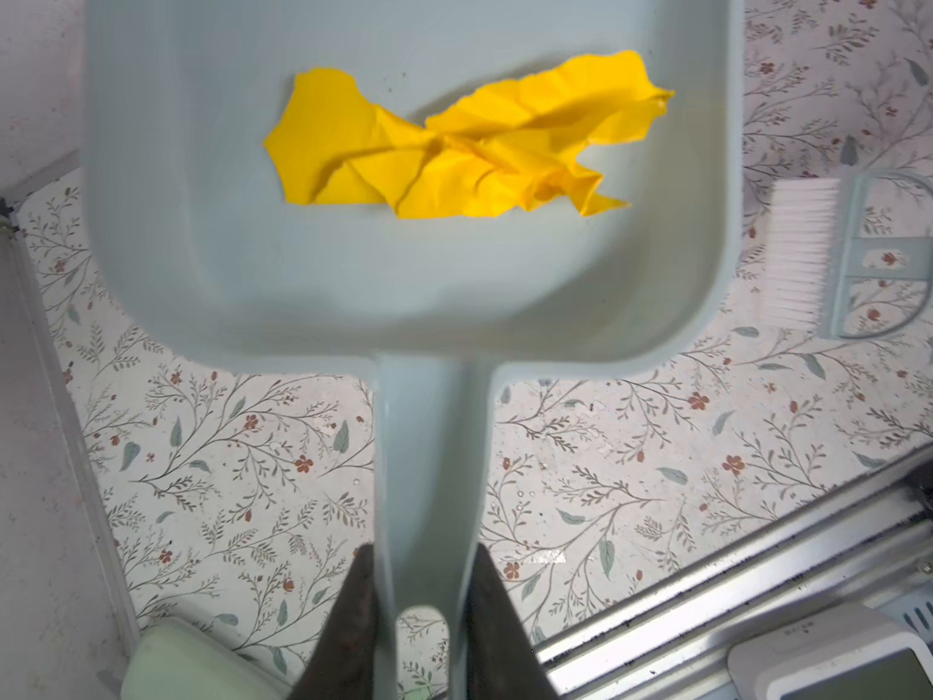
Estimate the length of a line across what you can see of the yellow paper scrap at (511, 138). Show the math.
Real size ≈ 9.7 cm
Endpoints: (269, 152), (647, 131)
Apparent size = √((647 − 269)² + (152 − 131)²) = 379 px
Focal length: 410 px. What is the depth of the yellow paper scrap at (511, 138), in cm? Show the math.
Depth = focal length × real size / apparent size = 410 × 9.7 / 379 = 10.5 cm
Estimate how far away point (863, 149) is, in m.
0.427
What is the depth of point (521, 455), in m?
0.424
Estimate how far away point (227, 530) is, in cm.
44.9
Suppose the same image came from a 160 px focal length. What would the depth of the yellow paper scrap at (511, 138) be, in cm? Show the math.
Depth = focal length × real size / apparent size = 160 × 9.7 / 379 = 4.1 cm
